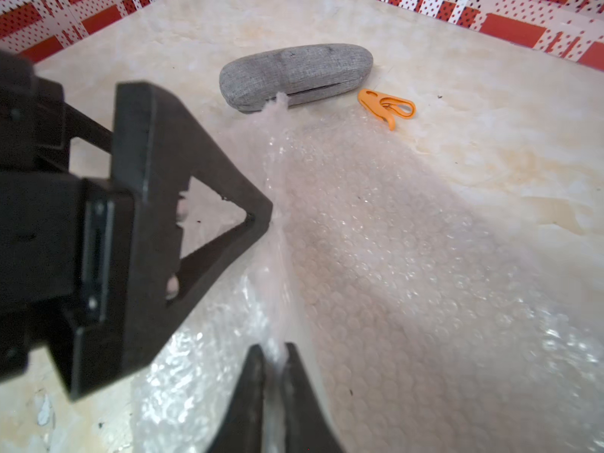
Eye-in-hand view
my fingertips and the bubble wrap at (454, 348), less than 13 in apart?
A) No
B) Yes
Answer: B)
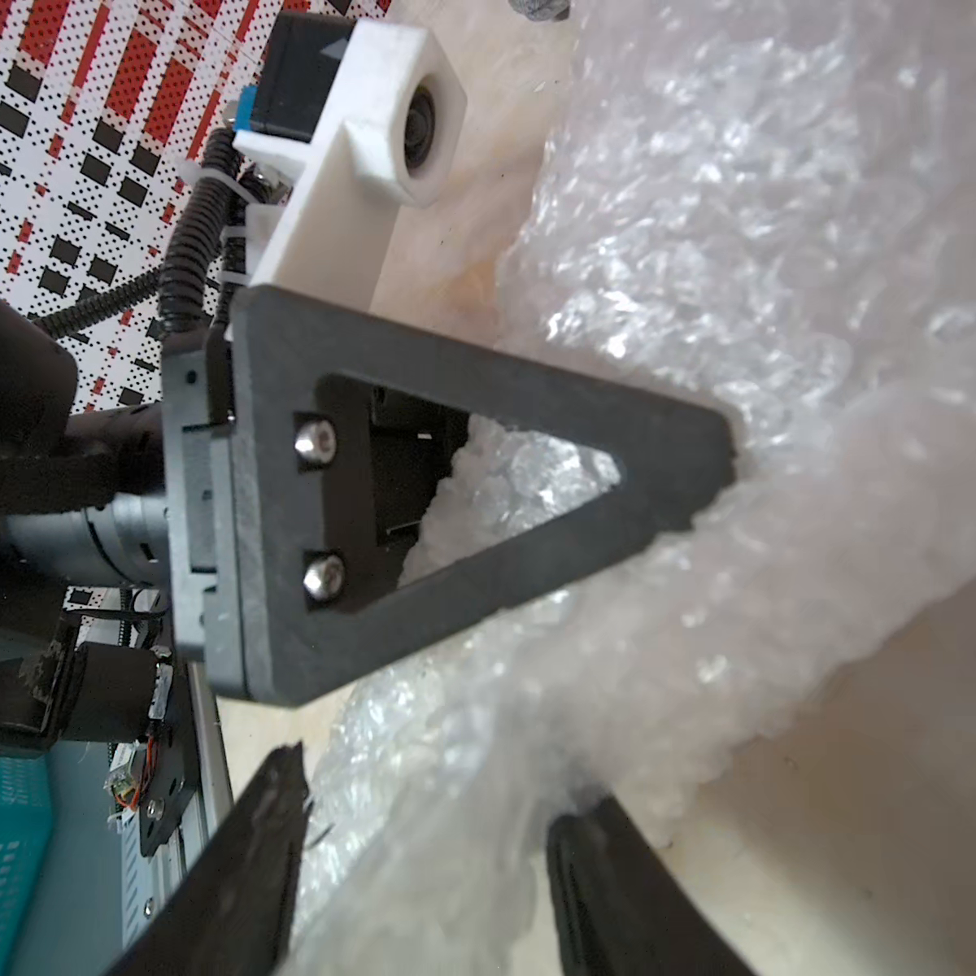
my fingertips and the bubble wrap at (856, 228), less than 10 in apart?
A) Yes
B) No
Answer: A)
